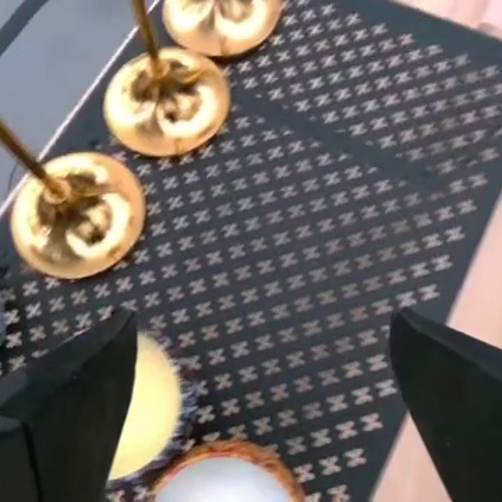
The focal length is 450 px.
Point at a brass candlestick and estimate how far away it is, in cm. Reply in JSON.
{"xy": [169, 88], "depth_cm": 22.7}
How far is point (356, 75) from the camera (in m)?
0.24
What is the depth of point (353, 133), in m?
0.23
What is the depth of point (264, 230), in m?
0.22
